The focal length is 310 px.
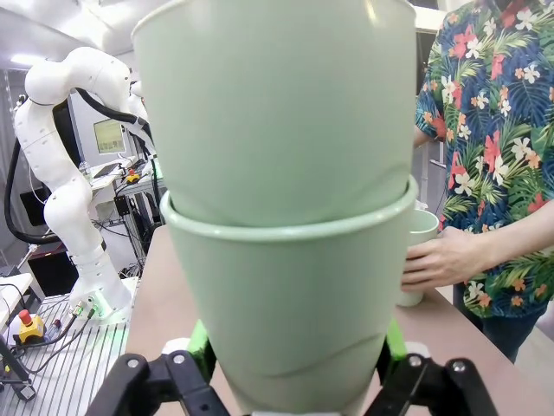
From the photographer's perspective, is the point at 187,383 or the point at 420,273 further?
the point at 420,273

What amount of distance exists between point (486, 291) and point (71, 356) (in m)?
1.035

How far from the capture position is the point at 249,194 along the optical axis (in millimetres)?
64

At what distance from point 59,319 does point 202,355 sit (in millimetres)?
986

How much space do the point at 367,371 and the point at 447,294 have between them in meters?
1.961

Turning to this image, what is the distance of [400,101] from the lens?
0.206 feet

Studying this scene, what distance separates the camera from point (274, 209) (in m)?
0.065

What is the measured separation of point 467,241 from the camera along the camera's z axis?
0.413 m

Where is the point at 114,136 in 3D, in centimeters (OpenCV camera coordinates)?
(-162.7, -81.5, 276.2)

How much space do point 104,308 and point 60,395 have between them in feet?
0.996

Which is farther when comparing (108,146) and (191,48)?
(108,146)

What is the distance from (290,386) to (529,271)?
2.024ft

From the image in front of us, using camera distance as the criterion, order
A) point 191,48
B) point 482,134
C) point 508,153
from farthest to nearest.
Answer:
point 482,134 → point 508,153 → point 191,48

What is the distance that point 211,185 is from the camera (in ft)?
0.217

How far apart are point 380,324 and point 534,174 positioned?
50.5cm

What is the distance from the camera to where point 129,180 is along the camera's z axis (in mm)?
2220

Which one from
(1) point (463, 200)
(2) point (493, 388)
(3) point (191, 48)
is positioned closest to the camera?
(3) point (191, 48)

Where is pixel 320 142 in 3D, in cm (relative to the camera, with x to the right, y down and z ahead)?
(0.8, -1.5, 5.9)

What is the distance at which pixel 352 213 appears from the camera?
0.221 feet

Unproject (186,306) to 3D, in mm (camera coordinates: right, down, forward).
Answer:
(-189, 183, 614)

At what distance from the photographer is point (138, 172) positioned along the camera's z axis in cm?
232.8

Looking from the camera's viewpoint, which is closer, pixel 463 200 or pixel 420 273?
pixel 420 273

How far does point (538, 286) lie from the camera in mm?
462
